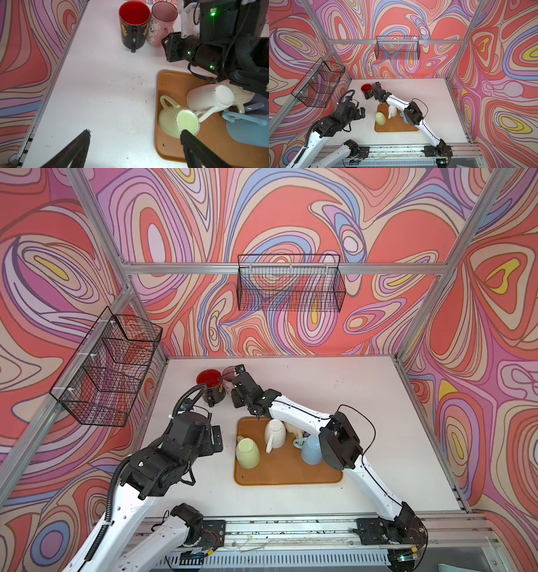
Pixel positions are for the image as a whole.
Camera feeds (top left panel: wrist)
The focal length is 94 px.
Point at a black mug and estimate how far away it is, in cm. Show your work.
Location: (134, 29)
Opposite edges: (120, 28), (148, 25)
Size in pixels = sqrt((148 - 120)**2 + (28 - 25)**2) = 28 px
Actual size ~ 9.2 cm
Distance from the camera = focal length * actual size / size in pixels = 94 * 9.2 / 28 = 30.9 cm
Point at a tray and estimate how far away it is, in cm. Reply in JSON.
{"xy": [167, 81], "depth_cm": 35.2}
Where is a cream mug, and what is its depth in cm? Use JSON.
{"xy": [243, 94], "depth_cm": 26.4}
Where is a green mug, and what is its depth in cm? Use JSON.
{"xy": [174, 120], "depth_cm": 21.7}
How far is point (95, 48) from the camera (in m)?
0.382
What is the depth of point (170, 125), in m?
0.232
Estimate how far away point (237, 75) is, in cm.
15.6
